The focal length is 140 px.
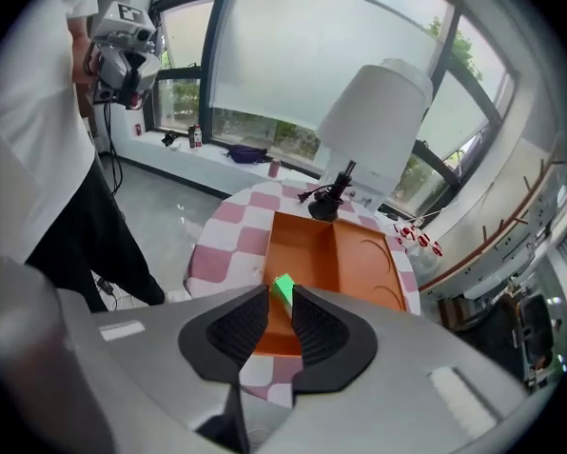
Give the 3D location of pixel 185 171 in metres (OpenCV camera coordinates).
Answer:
(-0.957, -0.532, 1.179)

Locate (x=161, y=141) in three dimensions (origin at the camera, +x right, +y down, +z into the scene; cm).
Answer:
(-125.9, -86.5, 104.7)

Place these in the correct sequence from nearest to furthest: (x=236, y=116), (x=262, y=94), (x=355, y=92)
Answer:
1. (x=355, y=92)
2. (x=262, y=94)
3. (x=236, y=116)

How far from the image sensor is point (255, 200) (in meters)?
0.38

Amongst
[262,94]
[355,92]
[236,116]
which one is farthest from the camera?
[236,116]

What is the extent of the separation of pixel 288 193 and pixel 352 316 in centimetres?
40.1

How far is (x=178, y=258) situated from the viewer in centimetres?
87.5

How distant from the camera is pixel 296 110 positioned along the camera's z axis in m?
0.94

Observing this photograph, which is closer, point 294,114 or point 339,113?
point 339,113

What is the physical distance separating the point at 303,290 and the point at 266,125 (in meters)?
1.39

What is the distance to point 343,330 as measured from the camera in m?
0.06

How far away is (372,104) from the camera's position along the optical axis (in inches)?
6.42

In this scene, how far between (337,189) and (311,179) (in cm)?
96.6

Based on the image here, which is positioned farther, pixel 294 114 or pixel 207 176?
pixel 207 176

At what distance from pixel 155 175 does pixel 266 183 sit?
1.73 metres

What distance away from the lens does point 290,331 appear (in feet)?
0.66

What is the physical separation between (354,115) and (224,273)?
35.0cm

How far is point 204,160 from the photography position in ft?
3.48

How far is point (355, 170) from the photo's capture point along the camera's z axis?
58.3cm

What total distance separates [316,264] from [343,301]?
21.6cm

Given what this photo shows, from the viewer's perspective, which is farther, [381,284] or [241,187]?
[241,187]

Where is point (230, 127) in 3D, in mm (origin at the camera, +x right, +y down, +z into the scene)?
(-509, -962, 1153)

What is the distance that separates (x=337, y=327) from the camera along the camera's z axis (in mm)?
66
